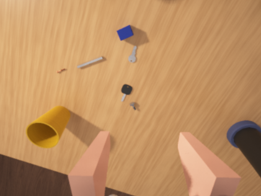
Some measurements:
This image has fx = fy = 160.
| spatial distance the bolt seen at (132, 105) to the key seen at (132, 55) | 13.7 centimeters |
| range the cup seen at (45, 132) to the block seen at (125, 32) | 33.7 centimeters |
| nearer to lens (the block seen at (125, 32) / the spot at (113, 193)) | the block seen at (125, 32) |
